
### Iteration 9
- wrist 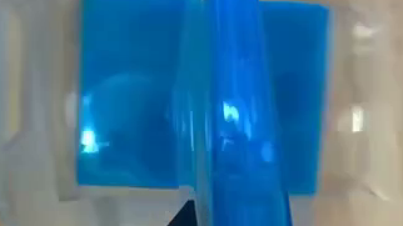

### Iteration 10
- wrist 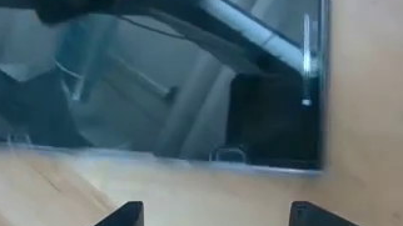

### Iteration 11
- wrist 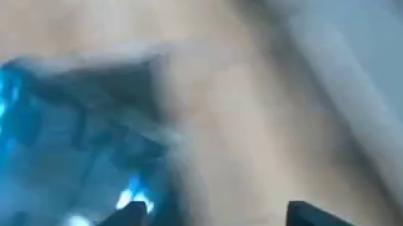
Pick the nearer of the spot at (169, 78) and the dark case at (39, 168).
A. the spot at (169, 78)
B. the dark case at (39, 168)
B
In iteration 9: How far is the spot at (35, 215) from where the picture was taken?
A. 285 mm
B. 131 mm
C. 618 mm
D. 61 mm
A
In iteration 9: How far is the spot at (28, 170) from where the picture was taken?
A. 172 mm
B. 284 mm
B
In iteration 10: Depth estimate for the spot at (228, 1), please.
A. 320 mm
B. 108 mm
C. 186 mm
B
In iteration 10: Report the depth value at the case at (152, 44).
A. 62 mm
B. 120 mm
B
